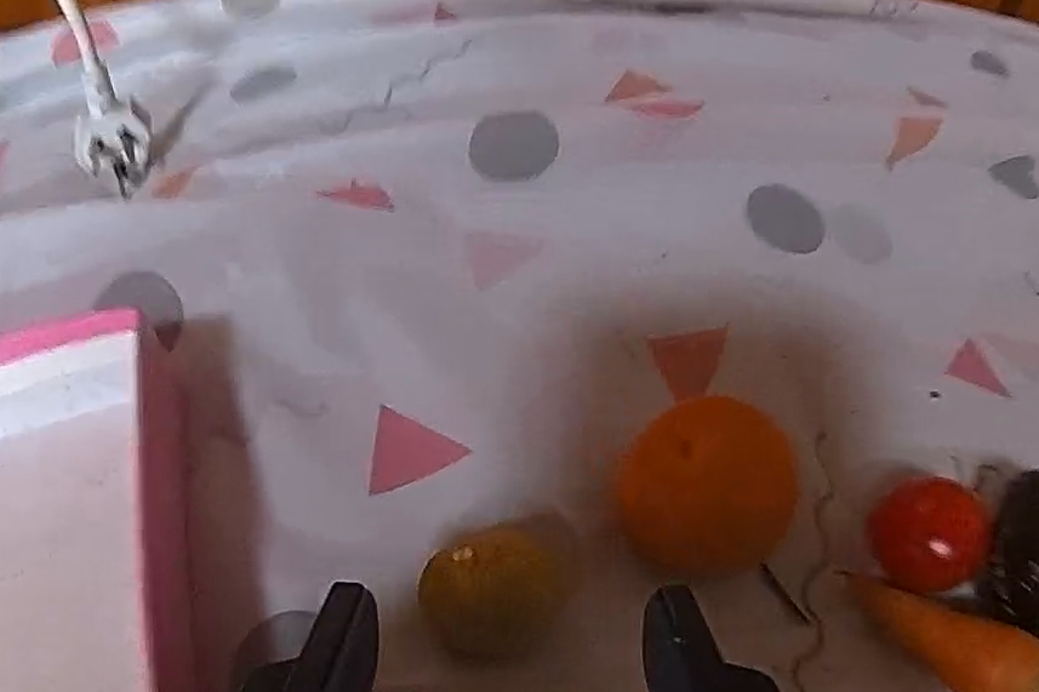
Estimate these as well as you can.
If a zoomed-in crop is centered on the large orange at (704, 485) and I want it on the greenish-yellow fruit at (492, 588) instead, which way do I slide the crop, right or left?
A. right B. left
Answer: B. left
A list of the two items meant to run from left to right was accidentally written right to left. Which item heads that mistaken list, the greenish-yellow fruit at (492, 588) or the tomato at (929, 533)?
A. the greenish-yellow fruit B. the tomato
Answer: B. the tomato
Counting pixel columns from the left edge, does the tomato at (929, 533) sit in a higher-numbered column than the large orange at (704, 485)?
A. yes B. no
Answer: A. yes
